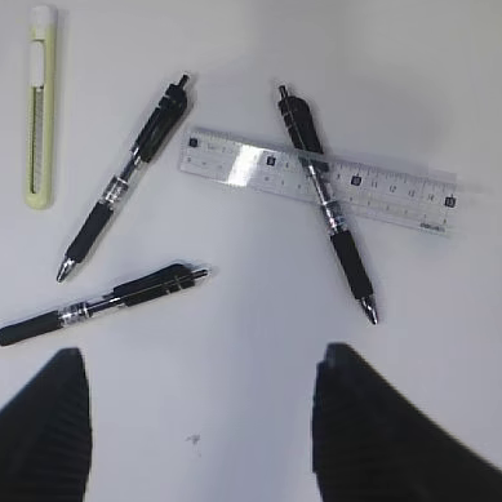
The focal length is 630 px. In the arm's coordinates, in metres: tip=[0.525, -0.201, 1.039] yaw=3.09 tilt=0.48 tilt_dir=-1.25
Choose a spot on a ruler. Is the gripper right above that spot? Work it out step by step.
Ruler: at (417, 200)
Going straight down, the gripper lands at: (270, 283)
Error right in the picture ≈ 0.083 m
Error up in the picture ≈ 0.047 m
Picture right, in the arm's axes = (cos(yaw), sin(yaw)) = (cos(3.09), sin(3.09)) = (-0.999, 0.052)
Picture up, in the arm's axes = (-sin(yaw), cos(yaw)) = (-0.052, -0.999)
Move = error right * picture right + error up * picture up = 0.083 * (-0.999, 0.052) + 0.047 * (-0.052, -0.999) = (-0.085, -0.043) m
Goal = tip + move = (0.525, -0.201) + (-0.085, -0.043) = (0.440, -0.244) m
Distance to move = sqrt((-0.085)^2 + (-0.043)^2) = 0.095 m
Lined up (within 0.02 m)? 0.095 >= 0.02, so no
